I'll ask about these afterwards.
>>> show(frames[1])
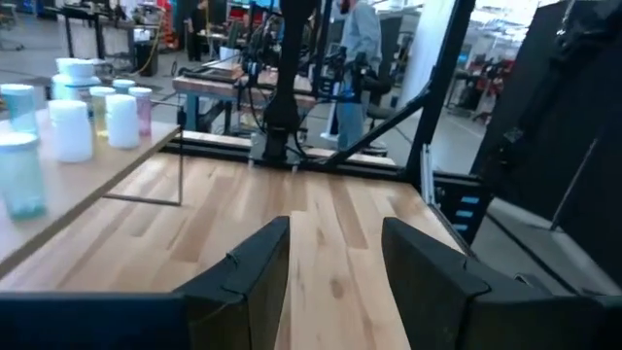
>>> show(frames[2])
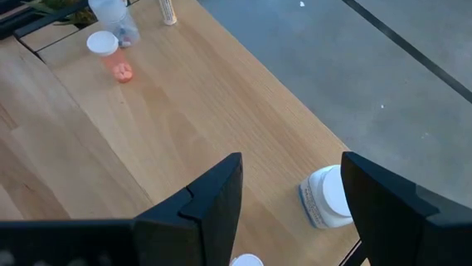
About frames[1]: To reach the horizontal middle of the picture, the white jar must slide right.
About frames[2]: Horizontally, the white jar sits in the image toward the right.
